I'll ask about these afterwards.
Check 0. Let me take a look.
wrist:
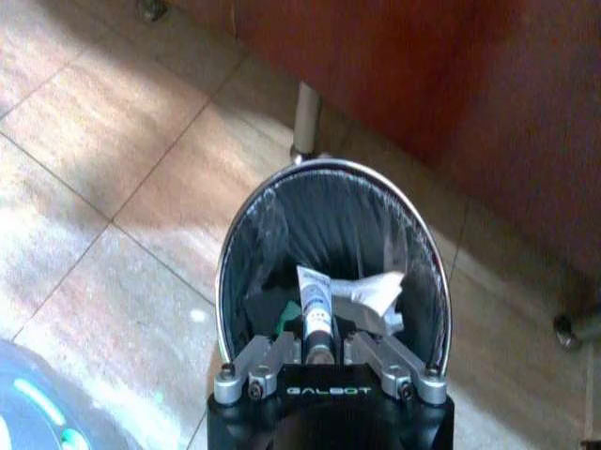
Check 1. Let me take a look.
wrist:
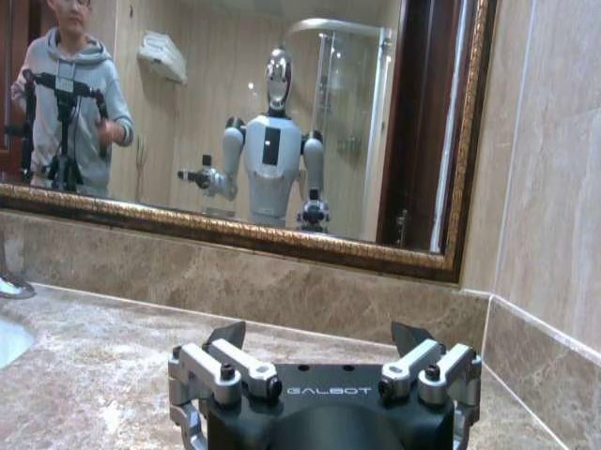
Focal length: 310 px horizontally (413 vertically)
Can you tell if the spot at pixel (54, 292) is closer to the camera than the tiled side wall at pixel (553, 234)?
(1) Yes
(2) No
(2) No
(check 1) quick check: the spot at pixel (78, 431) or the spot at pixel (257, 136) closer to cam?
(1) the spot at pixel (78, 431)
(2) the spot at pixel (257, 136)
(1) the spot at pixel (78, 431)
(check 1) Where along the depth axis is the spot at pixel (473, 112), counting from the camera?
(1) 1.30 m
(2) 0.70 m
(2) 0.70 m
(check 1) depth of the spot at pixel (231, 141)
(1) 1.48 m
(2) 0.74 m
(1) 1.48 m
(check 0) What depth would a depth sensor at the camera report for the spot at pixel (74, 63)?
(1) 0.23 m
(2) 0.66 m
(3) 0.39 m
(2) 0.66 m
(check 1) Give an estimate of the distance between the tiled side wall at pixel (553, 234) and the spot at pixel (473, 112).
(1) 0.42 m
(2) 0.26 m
(2) 0.26 m
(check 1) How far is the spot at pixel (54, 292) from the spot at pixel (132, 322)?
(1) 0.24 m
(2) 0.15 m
(1) 0.24 m
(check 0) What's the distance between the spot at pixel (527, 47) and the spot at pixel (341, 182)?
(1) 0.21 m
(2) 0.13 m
(1) 0.21 m
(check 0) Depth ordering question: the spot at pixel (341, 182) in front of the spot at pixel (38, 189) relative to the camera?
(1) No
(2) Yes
(2) Yes
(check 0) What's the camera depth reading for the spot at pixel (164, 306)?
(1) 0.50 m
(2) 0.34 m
(1) 0.50 m
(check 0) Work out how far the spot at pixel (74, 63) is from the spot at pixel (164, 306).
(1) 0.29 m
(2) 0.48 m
(2) 0.48 m
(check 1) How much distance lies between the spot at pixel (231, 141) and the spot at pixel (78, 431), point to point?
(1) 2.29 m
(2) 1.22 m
(2) 1.22 m
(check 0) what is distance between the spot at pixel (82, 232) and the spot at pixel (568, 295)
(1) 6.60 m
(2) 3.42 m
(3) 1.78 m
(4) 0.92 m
(4) 0.92 m
